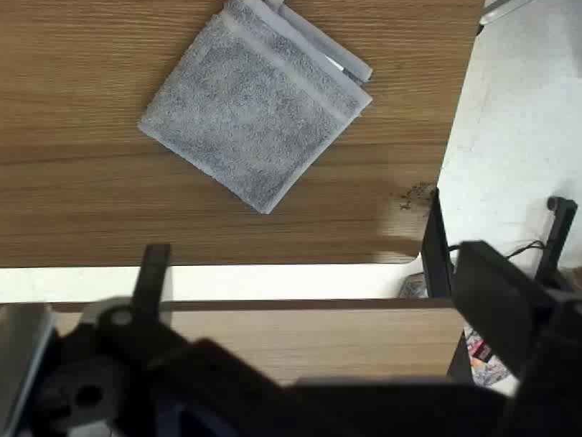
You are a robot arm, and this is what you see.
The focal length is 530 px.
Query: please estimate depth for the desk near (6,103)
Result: 19.8 in
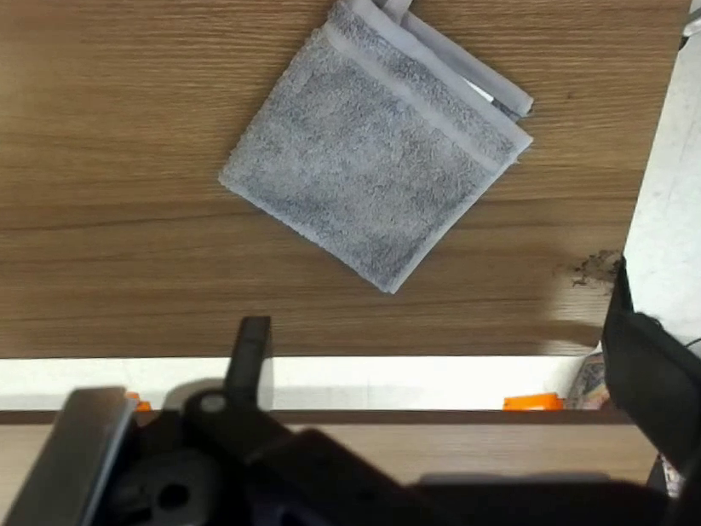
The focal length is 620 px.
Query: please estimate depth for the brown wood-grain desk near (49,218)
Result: 20.6 in
